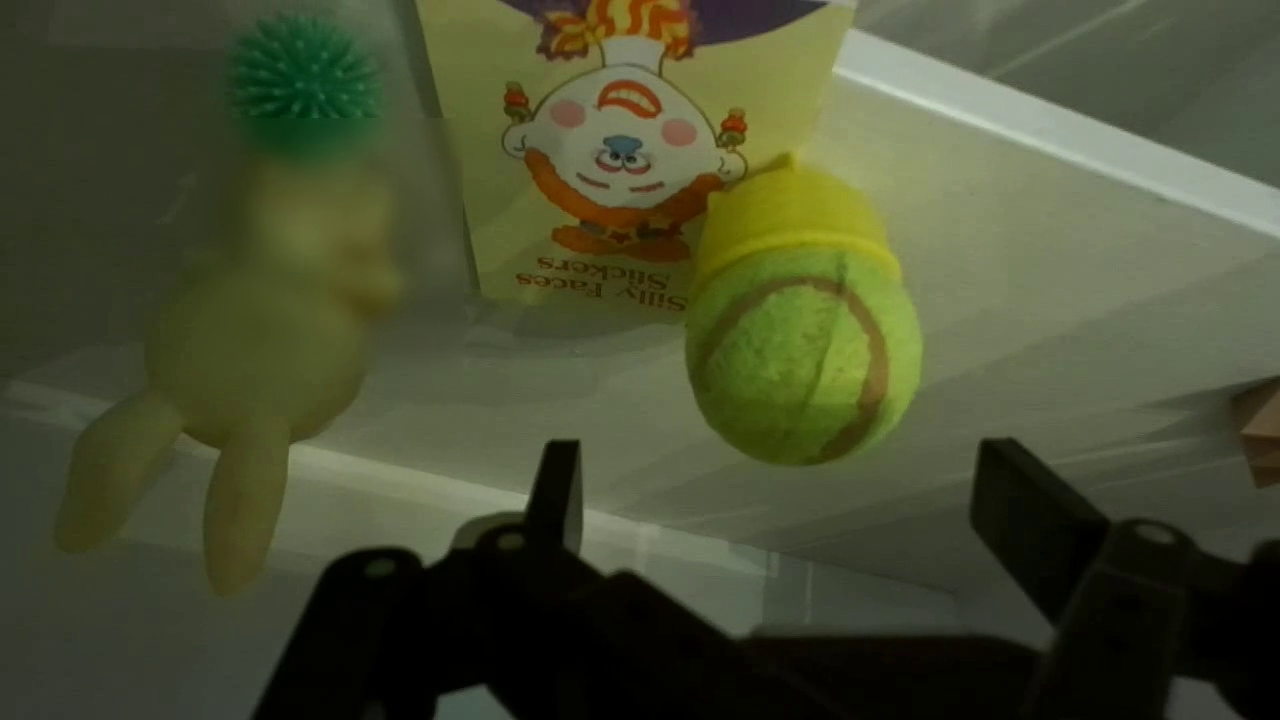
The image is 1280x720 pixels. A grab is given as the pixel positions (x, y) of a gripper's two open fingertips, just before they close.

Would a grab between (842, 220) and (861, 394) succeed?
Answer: Yes

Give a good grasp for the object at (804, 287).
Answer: [[647, 338], [973, 313]]

